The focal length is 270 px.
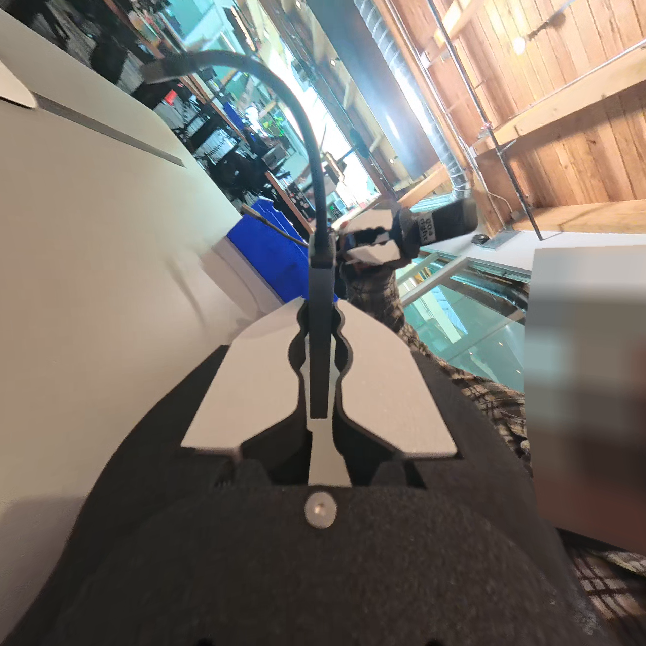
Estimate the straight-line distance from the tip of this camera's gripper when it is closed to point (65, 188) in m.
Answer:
0.277

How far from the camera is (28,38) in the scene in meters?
0.358

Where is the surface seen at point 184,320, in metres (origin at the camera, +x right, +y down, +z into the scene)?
(-0.139, -0.003, 0.273)

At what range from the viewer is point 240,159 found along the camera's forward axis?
3919mm

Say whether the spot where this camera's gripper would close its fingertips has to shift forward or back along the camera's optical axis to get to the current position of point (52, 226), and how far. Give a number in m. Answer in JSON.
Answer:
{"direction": "forward", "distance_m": 0.065}

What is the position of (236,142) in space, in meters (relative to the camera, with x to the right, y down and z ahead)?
(-1.298, -2.699, 4.045)

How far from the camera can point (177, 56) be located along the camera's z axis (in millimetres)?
83

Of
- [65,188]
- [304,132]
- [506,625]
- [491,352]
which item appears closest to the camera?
[506,625]

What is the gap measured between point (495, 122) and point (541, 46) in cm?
101.5

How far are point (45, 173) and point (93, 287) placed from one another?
0.417ft

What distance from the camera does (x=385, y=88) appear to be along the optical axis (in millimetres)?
3657

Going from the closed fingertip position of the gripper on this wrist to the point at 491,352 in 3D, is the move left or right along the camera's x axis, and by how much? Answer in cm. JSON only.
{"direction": "right", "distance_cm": 229.2}

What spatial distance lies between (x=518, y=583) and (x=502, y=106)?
15.338 feet

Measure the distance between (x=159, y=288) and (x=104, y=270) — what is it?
0.164ft

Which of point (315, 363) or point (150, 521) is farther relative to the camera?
point (315, 363)

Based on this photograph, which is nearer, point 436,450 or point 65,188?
point 436,450

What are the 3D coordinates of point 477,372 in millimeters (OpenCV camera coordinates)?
(2042, 652, 3587)

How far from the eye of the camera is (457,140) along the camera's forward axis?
3451mm

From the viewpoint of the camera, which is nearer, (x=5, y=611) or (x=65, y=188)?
(x=5, y=611)

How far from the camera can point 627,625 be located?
23.1 centimetres

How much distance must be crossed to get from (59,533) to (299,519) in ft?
0.452

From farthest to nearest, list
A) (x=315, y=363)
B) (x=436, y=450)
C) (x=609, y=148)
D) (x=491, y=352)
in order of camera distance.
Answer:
1. (x=491, y=352)
2. (x=609, y=148)
3. (x=315, y=363)
4. (x=436, y=450)

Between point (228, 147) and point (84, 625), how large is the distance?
18.279 ft

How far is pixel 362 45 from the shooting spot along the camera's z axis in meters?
3.466

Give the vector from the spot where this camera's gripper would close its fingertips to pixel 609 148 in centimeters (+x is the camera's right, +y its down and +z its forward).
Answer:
(267.6, -161.9, 238.7)

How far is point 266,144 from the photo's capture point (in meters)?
3.658

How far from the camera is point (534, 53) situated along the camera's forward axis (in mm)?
2577
